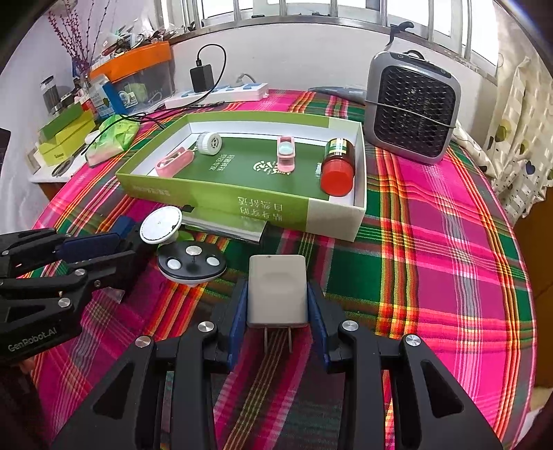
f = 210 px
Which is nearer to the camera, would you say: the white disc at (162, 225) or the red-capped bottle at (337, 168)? The white disc.
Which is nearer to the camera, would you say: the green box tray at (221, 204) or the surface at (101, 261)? The surface at (101, 261).
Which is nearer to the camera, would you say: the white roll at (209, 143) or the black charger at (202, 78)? The white roll.
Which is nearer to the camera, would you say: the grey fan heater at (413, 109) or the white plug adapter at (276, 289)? The white plug adapter.
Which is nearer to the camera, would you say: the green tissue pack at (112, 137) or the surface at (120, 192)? The surface at (120, 192).
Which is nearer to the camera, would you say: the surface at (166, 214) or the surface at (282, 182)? The surface at (166, 214).
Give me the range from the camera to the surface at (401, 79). Approx. 153 millimetres.
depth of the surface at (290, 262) Approx. 117 millimetres.
